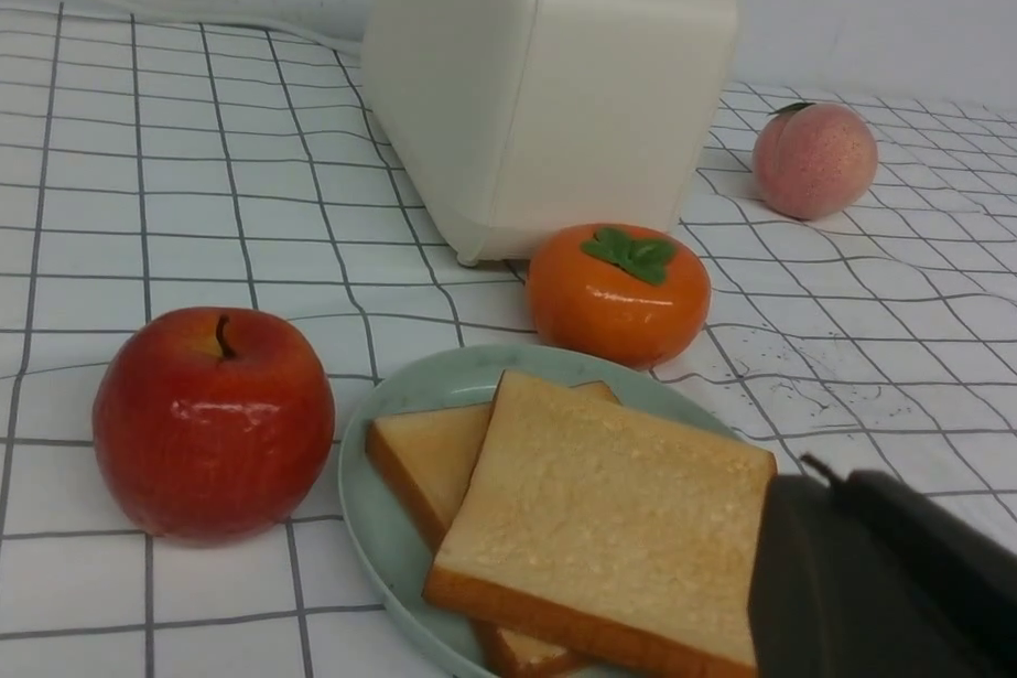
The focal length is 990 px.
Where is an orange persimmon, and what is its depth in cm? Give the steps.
Position in the image: (618, 291)
Edge pixels: (529, 265), (706, 317)
Span in pixels = √((706 − 529)² + (317 − 265)²) = 184 px
Real span ≈ 8.7 cm
Distance = focal length × real span / span in pixels = 990 × 8.7 / 184 = 46.8 cm
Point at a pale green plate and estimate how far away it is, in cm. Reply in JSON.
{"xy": [393, 402], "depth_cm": 41.1}
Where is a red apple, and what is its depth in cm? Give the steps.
Position in the image: (213, 423)
Edge pixels: (92, 425), (334, 425)
Span in pixels = 334 − 92 = 242 px
Real span ≈ 7.8 cm
Distance = focal length × real span / span in pixels = 990 × 7.8 / 242 = 31.9 cm
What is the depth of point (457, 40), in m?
0.50
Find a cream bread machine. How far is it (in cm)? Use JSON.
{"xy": [547, 83], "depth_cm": 44.9}
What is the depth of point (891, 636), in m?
0.09
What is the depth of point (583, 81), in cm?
45.4
